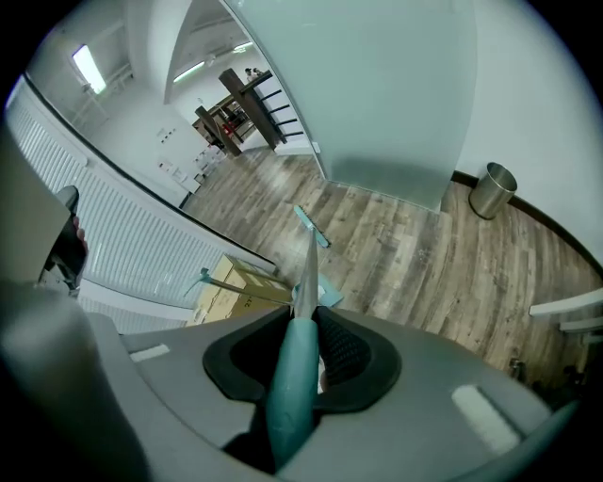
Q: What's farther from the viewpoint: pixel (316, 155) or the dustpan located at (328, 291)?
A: pixel (316, 155)
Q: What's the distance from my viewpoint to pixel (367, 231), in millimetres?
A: 872 millimetres
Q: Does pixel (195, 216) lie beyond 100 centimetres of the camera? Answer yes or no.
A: yes
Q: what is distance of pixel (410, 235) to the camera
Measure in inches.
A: 29 inches
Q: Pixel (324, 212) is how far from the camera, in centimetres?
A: 108 centimetres
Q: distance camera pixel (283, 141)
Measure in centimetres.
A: 174 centimetres
